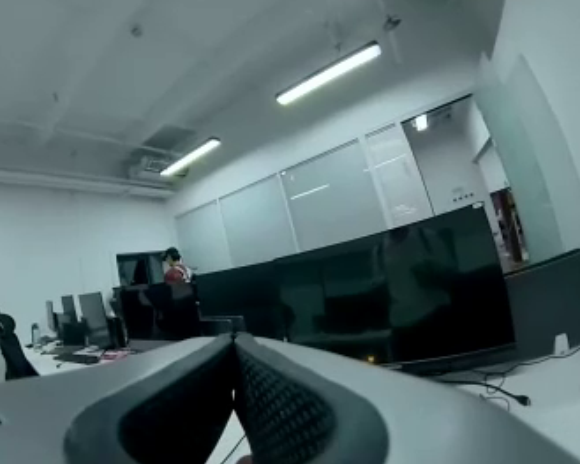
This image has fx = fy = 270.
pixel [36, 71]-pixel [240, 127] closer to camera ... Pixel [36, 71].
deeper object, pixel [182, 59] vs pixel [208, 302] ... Pixel [182, 59].
pixel [302, 166] camera range ... 11.7 feet.
